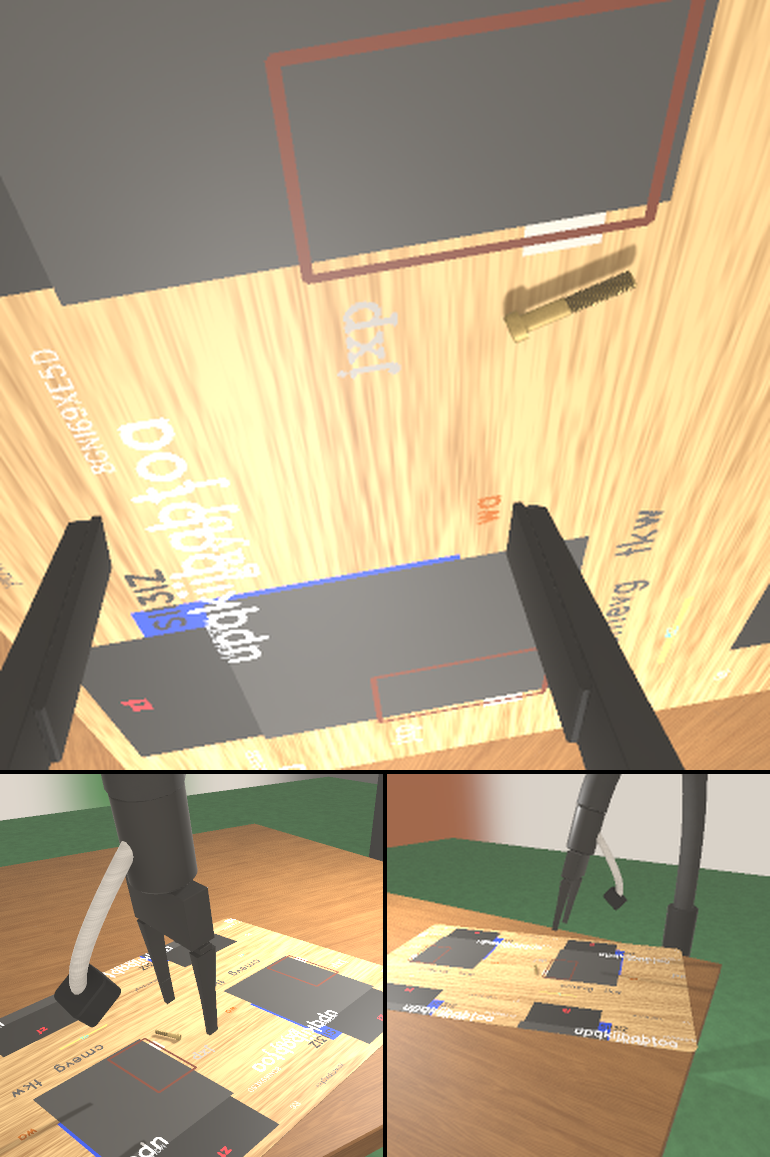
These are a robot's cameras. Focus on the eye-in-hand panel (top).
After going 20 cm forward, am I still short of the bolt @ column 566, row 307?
no

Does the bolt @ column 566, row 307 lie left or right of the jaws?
Right for the bolt @ column 566, row 307.

